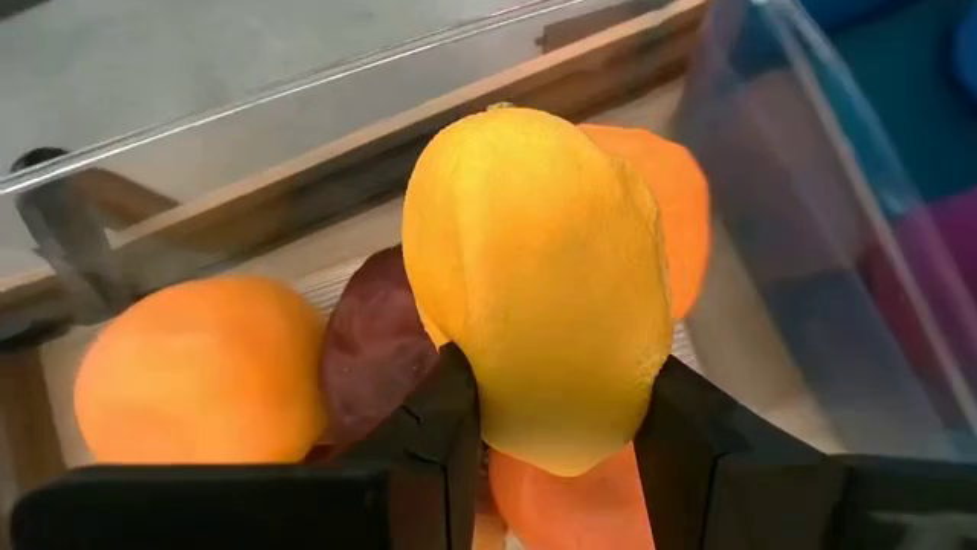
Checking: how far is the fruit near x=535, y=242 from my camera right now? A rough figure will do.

85 mm

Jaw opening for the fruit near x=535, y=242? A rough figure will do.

49 mm

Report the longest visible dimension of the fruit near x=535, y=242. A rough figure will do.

73 mm

